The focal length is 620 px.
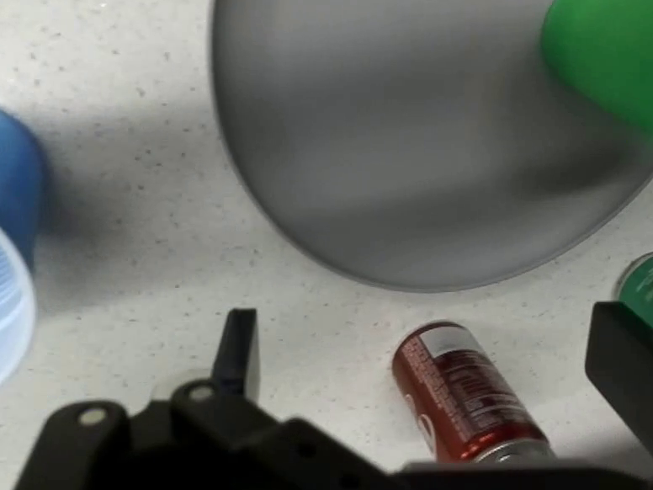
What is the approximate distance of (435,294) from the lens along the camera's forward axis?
1.249ft

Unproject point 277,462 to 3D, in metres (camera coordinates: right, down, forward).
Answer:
(-0.007, 0.032, 0.089)

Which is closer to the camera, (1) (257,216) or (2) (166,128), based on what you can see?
(2) (166,128)

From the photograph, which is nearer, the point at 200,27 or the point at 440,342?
the point at 200,27

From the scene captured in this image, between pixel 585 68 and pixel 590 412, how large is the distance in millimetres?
281

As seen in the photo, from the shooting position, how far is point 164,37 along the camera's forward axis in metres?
0.276

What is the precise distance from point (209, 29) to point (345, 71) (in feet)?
0.218

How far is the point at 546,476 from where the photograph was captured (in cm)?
9.6

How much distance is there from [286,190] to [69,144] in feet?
0.349

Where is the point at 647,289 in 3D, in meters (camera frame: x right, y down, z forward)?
(0.199, 0.028, 0.390)

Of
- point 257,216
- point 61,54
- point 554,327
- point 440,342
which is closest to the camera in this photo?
point 61,54

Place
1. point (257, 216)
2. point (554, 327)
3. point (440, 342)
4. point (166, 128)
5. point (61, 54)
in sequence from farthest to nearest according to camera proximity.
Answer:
point (554, 327), point (440, 342), point (257, 216), point (166, 128), point (61, 54)

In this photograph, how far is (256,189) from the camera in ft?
1.031

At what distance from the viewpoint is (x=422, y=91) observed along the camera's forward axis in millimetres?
314

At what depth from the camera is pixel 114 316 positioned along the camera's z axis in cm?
33.6

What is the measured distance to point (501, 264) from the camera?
37.6 cm

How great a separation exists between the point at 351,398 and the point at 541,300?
0.453 ft

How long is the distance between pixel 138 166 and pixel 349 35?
119 mm

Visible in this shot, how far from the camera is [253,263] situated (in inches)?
13.39

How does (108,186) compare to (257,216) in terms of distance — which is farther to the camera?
(257,216)

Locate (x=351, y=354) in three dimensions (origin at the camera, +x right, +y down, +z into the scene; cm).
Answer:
(1.5, 6.9, 38.7)

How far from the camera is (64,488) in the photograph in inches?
3.49

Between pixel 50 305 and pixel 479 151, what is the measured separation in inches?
9.61
